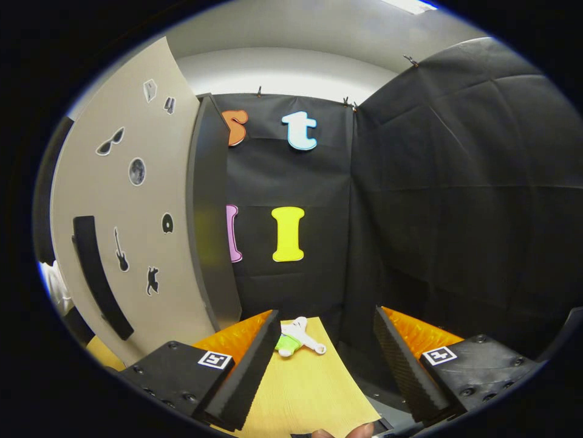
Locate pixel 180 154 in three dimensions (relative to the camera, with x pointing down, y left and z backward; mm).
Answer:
(-159, 252, -358)

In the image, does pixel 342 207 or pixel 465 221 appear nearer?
pixel 465 221

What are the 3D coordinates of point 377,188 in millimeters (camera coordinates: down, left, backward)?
(-161, -392, -826)

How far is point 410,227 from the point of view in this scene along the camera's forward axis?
61.1cm

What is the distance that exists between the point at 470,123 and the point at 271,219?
952 millimetres

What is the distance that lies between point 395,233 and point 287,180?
601mm

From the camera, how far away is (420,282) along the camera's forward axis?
0.54 meters

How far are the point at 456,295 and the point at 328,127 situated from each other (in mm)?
1112

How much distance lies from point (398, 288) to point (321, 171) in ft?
2.52

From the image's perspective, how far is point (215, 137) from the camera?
525mm

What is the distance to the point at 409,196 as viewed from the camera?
0.61m

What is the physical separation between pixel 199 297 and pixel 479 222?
2.445 ft

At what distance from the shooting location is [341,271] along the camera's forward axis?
1101 mm

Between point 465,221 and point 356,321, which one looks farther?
point 356,321

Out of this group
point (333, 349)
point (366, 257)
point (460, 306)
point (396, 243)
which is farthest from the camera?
point (366, 257)

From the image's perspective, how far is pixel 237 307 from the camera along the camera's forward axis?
689 millimetres

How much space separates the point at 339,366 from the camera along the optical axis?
1.527ft

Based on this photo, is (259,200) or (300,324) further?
(259,200)

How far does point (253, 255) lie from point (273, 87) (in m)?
1.11

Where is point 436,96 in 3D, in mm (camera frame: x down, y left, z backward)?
(-474, -449, -379)

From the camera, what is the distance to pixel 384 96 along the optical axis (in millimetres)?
677

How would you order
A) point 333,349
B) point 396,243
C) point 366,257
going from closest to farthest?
point 333,349 < point 396,243 < point 366,257

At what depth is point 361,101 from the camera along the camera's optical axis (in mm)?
1053
